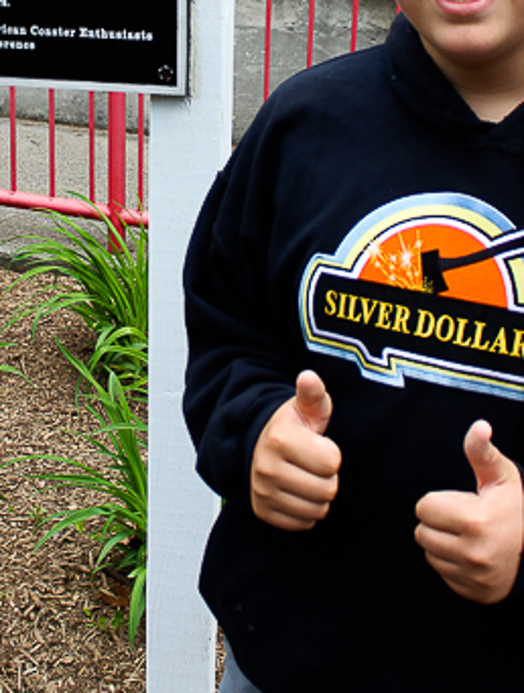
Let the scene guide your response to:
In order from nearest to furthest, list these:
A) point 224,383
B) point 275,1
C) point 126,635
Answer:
point 224,383 → point 126,635 → point 275,1

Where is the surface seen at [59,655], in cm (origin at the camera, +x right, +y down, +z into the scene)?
(-43, 65, 275)

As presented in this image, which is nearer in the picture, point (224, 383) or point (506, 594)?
point (506, 594)

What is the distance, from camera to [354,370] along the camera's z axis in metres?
1.41

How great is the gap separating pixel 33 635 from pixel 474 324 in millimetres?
1733

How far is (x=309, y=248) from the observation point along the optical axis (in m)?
1.41

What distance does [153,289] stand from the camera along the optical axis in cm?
201

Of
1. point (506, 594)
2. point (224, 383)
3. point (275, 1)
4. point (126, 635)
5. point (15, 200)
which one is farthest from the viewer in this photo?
point (275, 1)

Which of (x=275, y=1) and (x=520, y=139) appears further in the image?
(x=275, y=1)

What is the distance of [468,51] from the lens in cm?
133

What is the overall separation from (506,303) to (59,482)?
2020 mm

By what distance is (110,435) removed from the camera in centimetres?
334

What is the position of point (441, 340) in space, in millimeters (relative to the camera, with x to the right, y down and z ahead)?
(187, -8, 1366)

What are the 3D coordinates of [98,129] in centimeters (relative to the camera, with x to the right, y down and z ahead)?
(-76, -102, 591)

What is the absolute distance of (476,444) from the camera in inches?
48.7

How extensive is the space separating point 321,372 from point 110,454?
1.81 m

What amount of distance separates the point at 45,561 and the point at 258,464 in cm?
173

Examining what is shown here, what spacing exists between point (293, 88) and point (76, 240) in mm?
2757

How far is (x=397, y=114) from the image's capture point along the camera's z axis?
140cm

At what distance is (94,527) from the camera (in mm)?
3133

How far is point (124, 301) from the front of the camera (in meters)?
3.62

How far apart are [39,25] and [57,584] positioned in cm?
147

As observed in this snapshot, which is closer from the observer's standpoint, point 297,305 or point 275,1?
point 297,305
